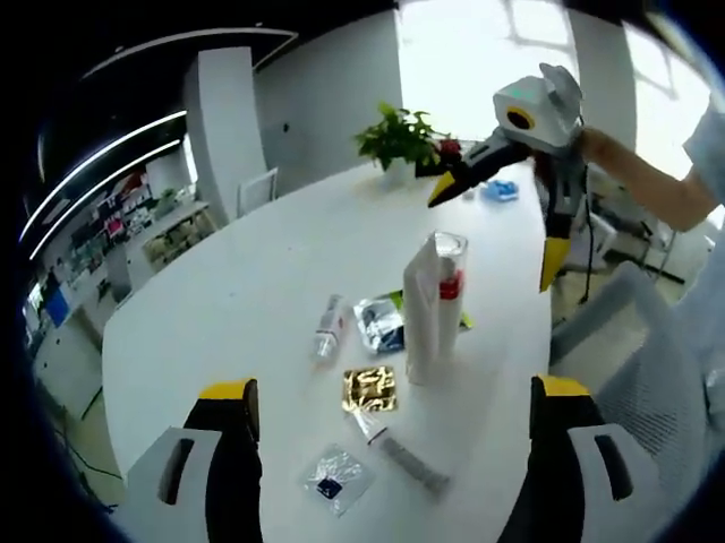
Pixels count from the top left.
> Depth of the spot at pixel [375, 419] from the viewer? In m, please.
roughly 0.238 metres
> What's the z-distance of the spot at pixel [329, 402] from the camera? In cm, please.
roughly 26.0 centimetres
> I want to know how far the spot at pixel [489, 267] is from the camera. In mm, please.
roughly 448 millimetres
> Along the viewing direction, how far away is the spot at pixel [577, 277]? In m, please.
roughly 1.308 metres
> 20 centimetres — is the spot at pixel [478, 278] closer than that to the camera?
no
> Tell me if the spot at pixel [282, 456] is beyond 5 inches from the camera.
yes
